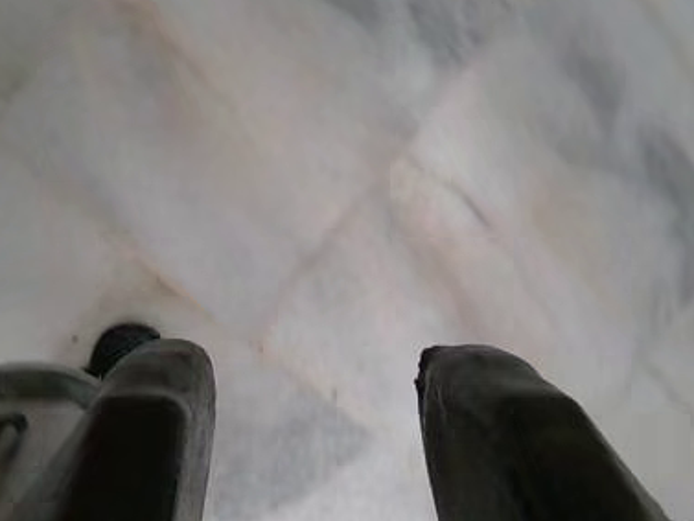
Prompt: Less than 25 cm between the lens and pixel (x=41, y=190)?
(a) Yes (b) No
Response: b

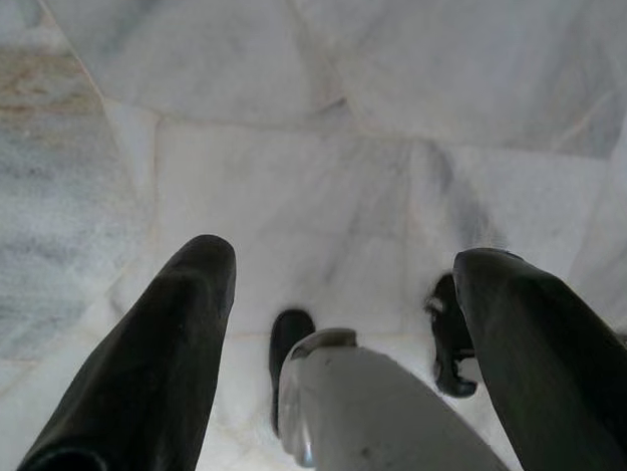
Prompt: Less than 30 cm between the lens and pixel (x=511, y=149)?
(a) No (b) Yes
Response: a

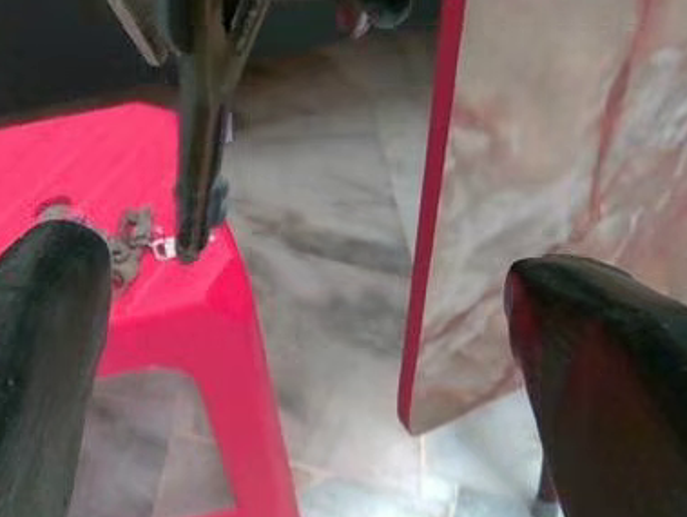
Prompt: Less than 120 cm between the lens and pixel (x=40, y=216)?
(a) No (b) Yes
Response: b

